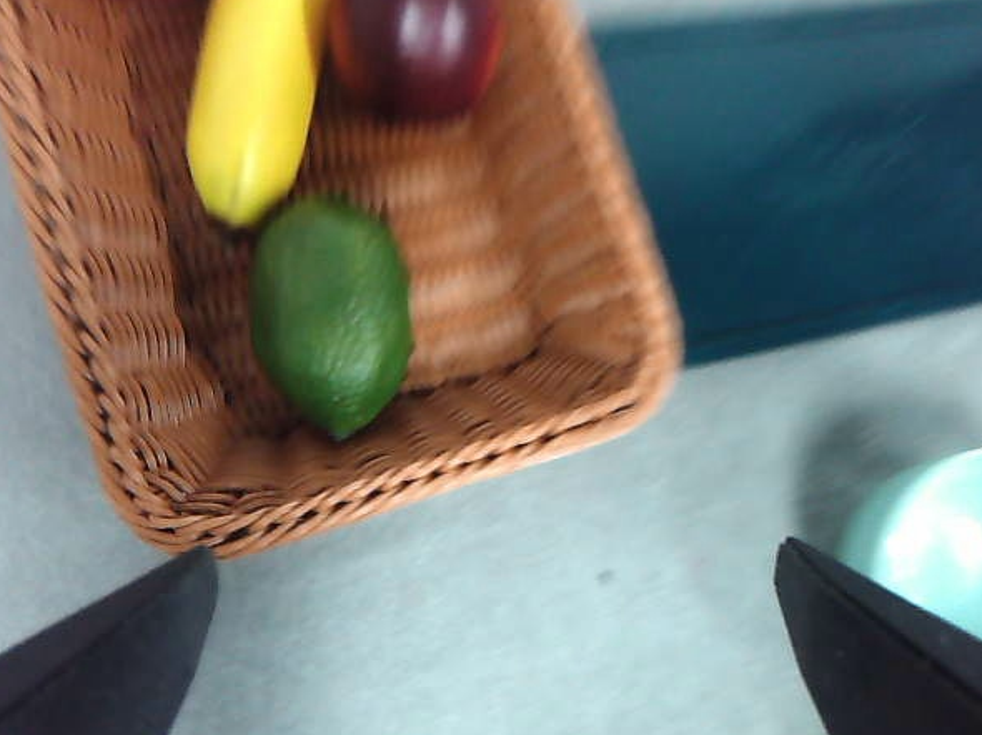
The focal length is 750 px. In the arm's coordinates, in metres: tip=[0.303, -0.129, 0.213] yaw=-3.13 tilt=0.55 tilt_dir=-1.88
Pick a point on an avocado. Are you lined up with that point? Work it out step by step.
Avocado: pixel (332, 313)
Spot straight below the gripper: (416, 530)
Gap right in the image ≈ -0.033 m
Gap up in the image ≈ 0.072 m
Image right, in the arm's axes = (cos(yaw), sin(yaw)) = (cos(-3.13), sin(-3.13)) = (-1.000, -0.012)
Image up, in the arm's axes = (-sin(yaw), cos(yaw)) = (0.012, -1.000)
Move = gap right * image right + gap up * image up = -0.033 * (-1.000, -0.012) + 0.072 * (0.012, -1.000) = (0.034, -0.072) m
New position = tip + move = (0.303, -0.129) + (0.034, -0.072) = (0.337, -0.201) m
Length of the move = sqrt(0.034^2 + (-0.072)^2) = 0.080 m
Lined up (within 0.02 m)? 0.080 >= 0.02, so no
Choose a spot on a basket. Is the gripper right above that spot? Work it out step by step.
Basket: pixel (605, 313)
Spot straight below the gripper: (416, 530)
Gap right in the image ≈ 0.065 m
Gap up in the image ≈ 0.080 m
Image right, in the arm's axes = (cos(yaw), sin(yaw)) = (cos(-3.13), sin(-3.13)) = (-1.000, -0.012)
Image up, in the arm's axes = (-sin(yaw), cos(yaw)) = (0.012, -1.000)
Move = gap right * image right + gap up * image up = 0.065 * (-1.000, -0.012) + 0.080 * (0.012, -1.000) = (-0.064, -0.081) m
New position = tip + move = (0.303, -0.129) + (-0.064, -0.081) = (0.239, -0.210) m
Length of the move = sqrt((-0.064)^2 + (-0.081)^2) = 0.103 m
Lined up (within 0.02 m)? 0.103 >= 0.02, so no
